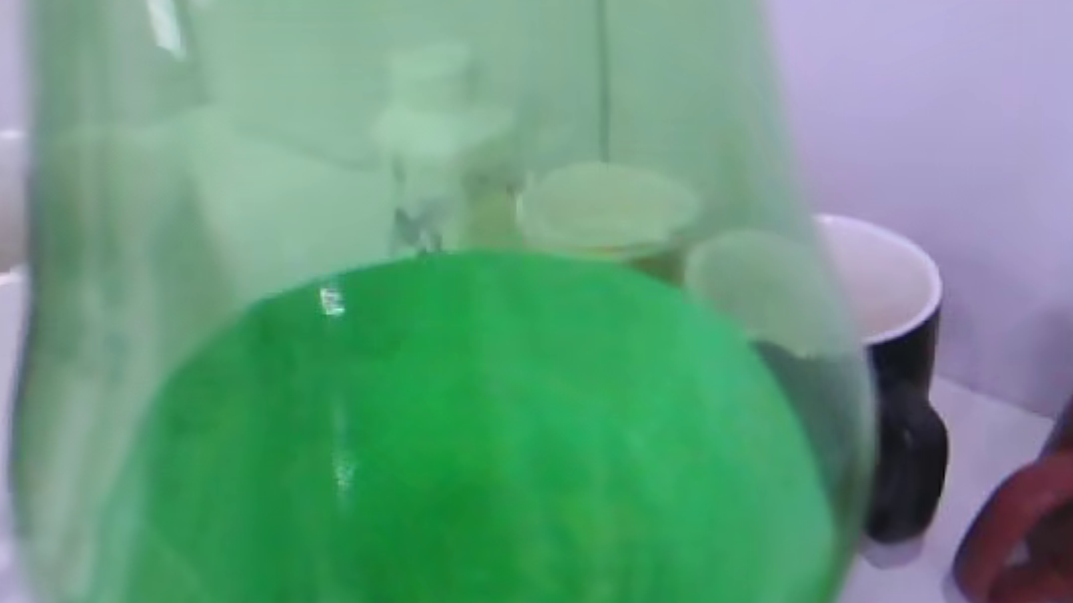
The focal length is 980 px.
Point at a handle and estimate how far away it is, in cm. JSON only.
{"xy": [905, 489], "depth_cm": 29.5}
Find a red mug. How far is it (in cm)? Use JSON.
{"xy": [1061, 505], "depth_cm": 29.0}
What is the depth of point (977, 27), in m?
0.34
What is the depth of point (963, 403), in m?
0.40
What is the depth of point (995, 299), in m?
0.39
